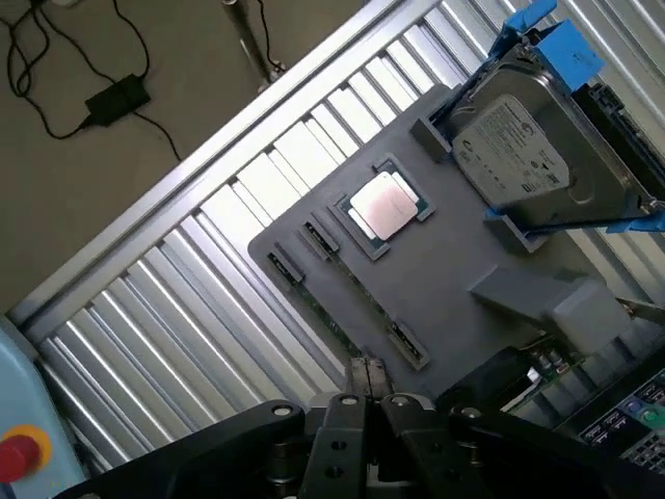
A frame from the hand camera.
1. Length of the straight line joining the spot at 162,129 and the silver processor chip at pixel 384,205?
approx. 1.069 metres
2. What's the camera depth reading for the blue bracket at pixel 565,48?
approx. 0.170 metres
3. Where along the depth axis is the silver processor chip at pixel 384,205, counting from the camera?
approx. 0.312 metres
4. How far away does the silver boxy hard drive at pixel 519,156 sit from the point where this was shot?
approx. 0.236 metres
